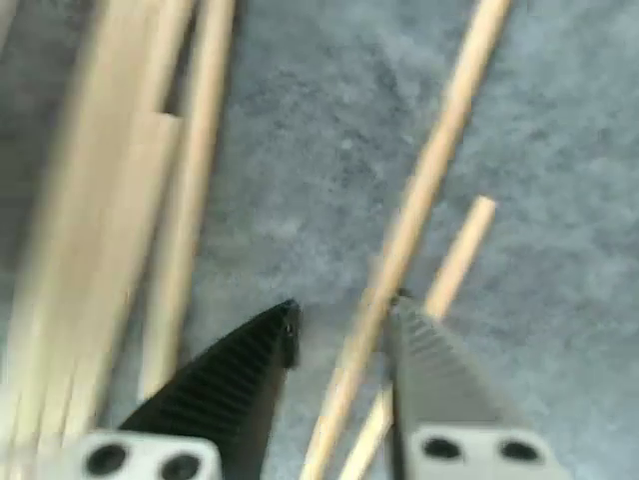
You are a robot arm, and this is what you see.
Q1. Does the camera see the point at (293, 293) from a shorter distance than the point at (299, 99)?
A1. no

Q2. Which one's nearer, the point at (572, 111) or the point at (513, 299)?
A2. the point at (572, 111)

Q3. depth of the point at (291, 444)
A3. 14.4 cm

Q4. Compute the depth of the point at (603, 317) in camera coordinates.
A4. 11.9 cm

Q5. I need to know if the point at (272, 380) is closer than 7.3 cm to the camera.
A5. no

